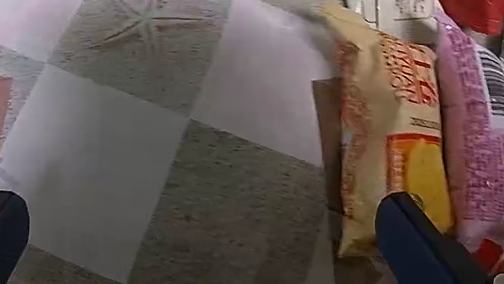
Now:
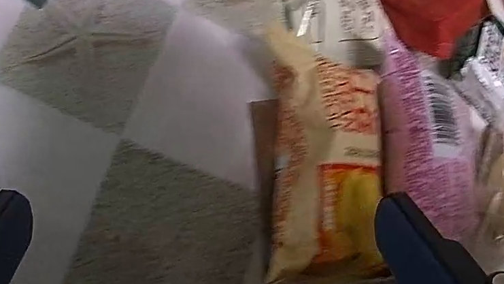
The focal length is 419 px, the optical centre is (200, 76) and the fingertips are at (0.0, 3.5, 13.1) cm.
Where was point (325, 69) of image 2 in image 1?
[386, 44]
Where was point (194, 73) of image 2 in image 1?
[258, 54]
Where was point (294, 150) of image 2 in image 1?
[359, 124]
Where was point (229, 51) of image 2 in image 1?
[290, 31]
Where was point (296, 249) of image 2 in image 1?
[366, 221]
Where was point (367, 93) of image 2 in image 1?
[427, 67]
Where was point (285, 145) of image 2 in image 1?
[350, 120]
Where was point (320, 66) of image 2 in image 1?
[382, 41]
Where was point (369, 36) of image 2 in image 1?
[422, 15]
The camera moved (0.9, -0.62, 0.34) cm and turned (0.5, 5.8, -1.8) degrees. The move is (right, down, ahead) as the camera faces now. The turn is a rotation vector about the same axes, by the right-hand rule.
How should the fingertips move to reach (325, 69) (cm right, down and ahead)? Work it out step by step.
Match in image 1: (386, 44)
Lens distortion: too large to triangulate
Depth ≈ 14.3 cm
Right of the camera = (x − centre x) × depth ÷ focal length = (325 − 200) × 14.3 ÷ 419 = 4.3 cm
Down from the camera = (y − centre y) × depth ÷ focal length = (69 − 76) × 14.3 ÷ 419 = -0.2 cm
From the fingertips = (right, down, depth) − fingertips = (4.3, -0.2, 14.3) − (0.0, 3.5, 13.1) = (4.3, -3.7, 1.2) cm
Between the fingers? no
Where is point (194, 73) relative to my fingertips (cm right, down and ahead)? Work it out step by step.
Match in image 1: (258, 54)
Lens distortion: small
Corrected for the turn = (258, 54) rotated by (-0.5, -5.8, 1.8) degrees = (216, 59)
Parallax in x = 216 − 194 = 22 px
Pixels from centre = 216 − 200 = 16 px
Depth = (focal length × move right − pixels from centre × move ahead) ÷ parallax = (419 × 0.9 − 16 × 0.34) ÷ 22 = (377.1 − 5.44) ÷ 22 = 371.66 ÷ 22 = 16.9 cm
Right of the camera = (x − centre x) × depth ÷ focal length = (194 − 200) × 16.9 ÷ 419 = -0.2 cm
Down from the camera = (y − centre y) × depth ÷ focal length = (73 − 76) × 16.9 ÷ 419 = -0.1 cm
From the fingertips = (right, down, depth) − fingertips = (-0.2, -0.1, 16.9) − (0.0, 3.5, 13.1) = (-0.2, -3.6, 3.8) cm
Between the fingers? no
